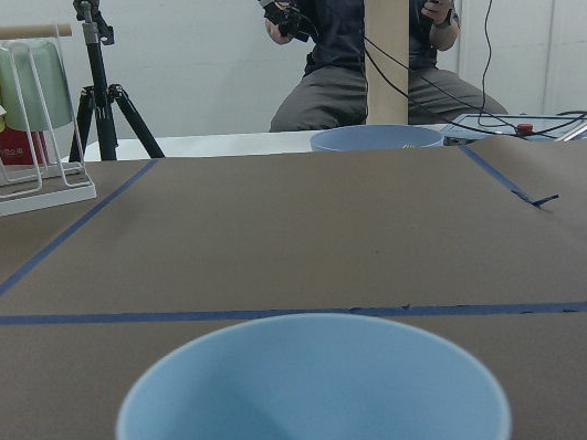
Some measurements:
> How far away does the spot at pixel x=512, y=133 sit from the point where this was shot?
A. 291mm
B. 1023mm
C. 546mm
B.
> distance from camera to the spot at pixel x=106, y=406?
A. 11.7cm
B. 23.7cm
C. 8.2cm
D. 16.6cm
B.
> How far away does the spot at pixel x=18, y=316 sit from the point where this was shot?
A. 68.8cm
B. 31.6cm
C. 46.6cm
B.
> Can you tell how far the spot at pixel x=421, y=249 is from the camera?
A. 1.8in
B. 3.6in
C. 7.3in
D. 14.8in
D.
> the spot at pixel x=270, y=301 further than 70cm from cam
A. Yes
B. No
B.
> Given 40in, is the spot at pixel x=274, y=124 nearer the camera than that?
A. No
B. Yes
A.
